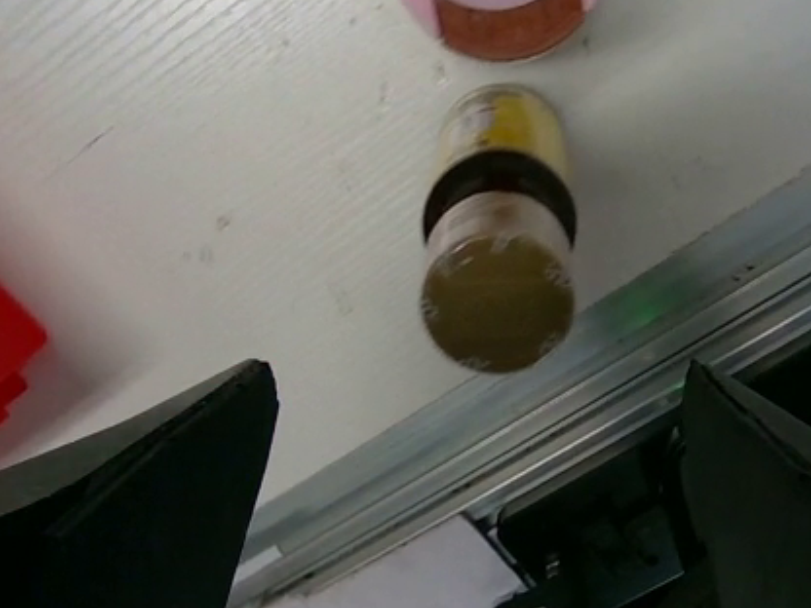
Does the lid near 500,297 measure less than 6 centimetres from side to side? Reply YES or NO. YES.
